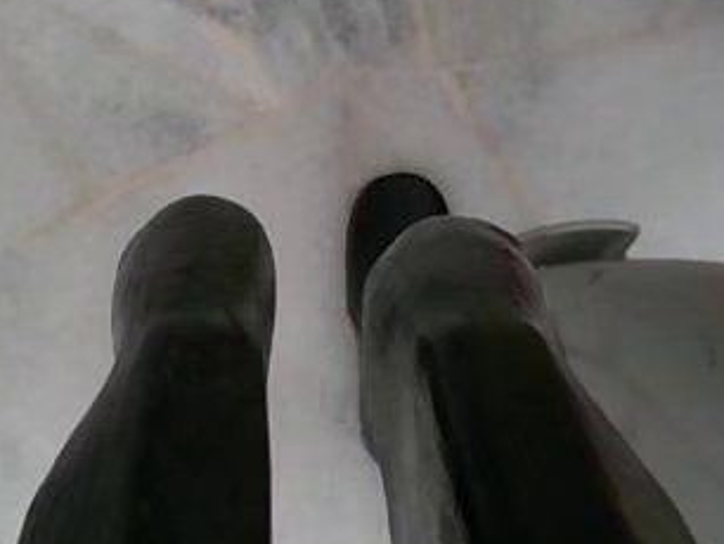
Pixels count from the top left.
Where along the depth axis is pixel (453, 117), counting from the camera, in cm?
63.5

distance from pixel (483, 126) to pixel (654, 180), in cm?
11.6

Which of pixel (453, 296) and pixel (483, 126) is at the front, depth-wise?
pixel (453, 296)

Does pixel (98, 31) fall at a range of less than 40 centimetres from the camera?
no

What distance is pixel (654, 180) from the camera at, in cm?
64.6

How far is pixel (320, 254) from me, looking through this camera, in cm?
63.4

